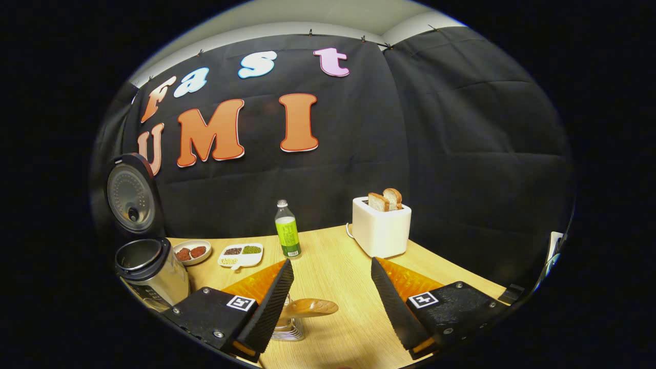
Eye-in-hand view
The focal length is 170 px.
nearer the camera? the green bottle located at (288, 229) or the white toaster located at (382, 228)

white toaster

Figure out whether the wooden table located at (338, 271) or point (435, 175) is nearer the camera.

wooden table located at (338, 271)

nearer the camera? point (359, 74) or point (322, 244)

point (322, 244)

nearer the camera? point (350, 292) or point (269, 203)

point (350, 292)

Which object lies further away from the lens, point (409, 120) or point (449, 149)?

point (409, 120)

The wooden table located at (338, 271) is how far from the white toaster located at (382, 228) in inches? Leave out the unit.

6.7

